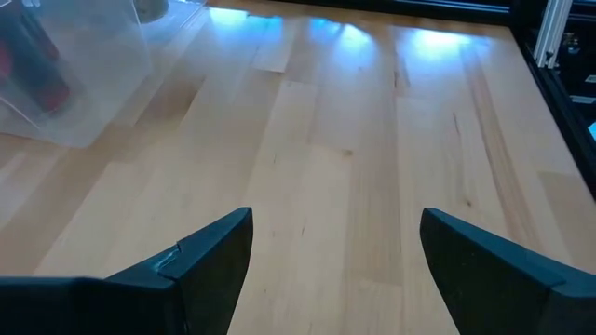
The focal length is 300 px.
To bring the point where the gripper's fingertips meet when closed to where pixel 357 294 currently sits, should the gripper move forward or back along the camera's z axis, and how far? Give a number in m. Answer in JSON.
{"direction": "forward", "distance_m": 0.118}

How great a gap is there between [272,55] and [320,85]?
0.283 ft

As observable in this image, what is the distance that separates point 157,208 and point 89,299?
24.7cm

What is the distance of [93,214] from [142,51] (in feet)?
0.673

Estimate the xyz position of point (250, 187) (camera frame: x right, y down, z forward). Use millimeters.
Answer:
(-47, 16, 280)

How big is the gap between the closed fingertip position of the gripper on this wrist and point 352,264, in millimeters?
146

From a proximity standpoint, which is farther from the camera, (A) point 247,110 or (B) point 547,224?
(A) point 247,110

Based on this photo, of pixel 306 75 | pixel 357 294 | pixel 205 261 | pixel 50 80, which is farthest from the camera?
pixel 306 75

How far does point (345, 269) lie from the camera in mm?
239

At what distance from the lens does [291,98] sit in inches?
14.01

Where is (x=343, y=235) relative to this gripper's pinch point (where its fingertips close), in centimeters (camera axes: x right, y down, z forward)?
(2.6, 3.6, 14.6)

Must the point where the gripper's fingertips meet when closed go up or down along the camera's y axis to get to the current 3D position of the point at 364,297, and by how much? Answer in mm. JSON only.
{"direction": "down", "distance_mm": 77}

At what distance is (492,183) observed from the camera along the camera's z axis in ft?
0.960

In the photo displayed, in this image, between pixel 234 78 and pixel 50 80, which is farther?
pixel 234 78

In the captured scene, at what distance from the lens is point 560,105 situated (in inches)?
14.07

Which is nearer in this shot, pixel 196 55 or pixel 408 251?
pixel 408 251

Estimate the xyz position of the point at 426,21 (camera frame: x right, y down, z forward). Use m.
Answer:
(0.198, -0.235, 0.472)

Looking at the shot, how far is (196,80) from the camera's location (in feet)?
1.207

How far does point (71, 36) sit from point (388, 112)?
315mm

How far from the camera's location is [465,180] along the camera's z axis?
0.964 ft

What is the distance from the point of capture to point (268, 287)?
229 millimetres

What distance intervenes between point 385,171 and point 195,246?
0.249 metres

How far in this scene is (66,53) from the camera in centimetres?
25.6

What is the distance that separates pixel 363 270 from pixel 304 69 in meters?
0.262

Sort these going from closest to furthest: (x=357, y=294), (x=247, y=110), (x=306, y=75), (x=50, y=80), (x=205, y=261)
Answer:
(x=205, y=261) → (x=357, y=294) → (x=50, y=80) → (x=247, y=110) → (x=306, y=75)

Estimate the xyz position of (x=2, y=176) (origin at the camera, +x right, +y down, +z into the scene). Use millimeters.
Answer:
(-277, 5, 277)

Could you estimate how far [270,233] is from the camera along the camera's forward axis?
10.02 inches
